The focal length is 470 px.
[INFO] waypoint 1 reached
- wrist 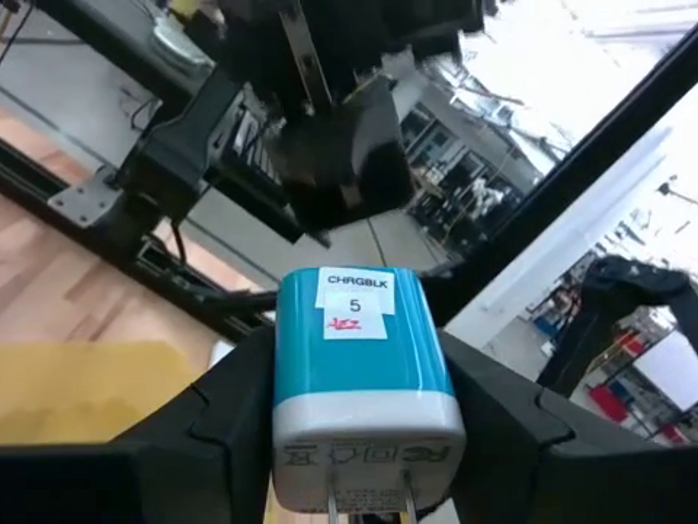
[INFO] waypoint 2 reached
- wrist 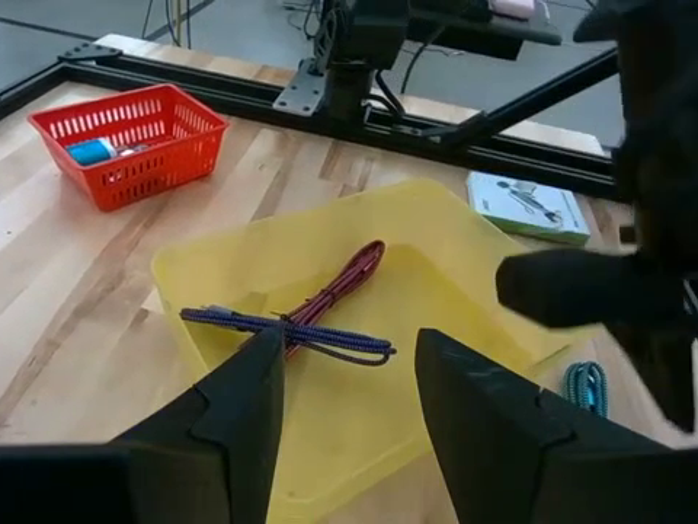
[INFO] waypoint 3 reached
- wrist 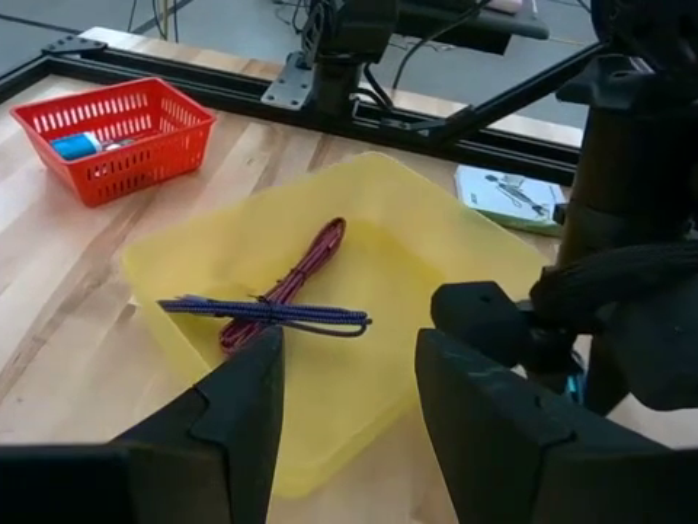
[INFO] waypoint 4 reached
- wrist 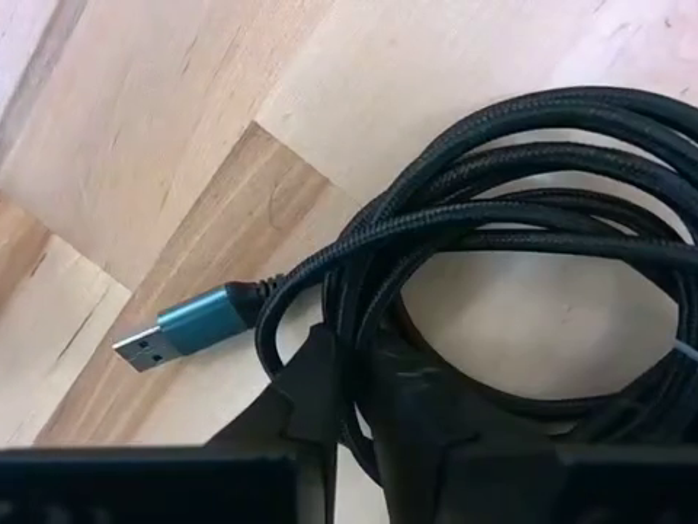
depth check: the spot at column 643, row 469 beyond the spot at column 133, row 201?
no
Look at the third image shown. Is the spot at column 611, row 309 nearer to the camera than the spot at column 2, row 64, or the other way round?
the spot at column 611, row 309
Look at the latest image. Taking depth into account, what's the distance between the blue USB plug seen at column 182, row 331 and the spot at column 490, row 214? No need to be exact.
70 mm
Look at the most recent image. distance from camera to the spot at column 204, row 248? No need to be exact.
104 mm
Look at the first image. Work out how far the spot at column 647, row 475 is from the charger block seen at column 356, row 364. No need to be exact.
44 mm
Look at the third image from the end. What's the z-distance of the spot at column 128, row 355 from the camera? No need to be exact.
310 mm
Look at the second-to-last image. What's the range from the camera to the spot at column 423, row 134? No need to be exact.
576 mm
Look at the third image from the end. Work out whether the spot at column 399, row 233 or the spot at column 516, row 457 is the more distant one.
the spot at column 399, row 233
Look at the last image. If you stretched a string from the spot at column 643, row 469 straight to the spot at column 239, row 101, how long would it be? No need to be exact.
88 mm
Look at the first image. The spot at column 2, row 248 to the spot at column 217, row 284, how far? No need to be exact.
255 mm
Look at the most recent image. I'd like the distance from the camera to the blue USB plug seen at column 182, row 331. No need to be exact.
105 mm
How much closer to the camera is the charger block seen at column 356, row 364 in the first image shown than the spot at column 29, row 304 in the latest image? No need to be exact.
30 mm
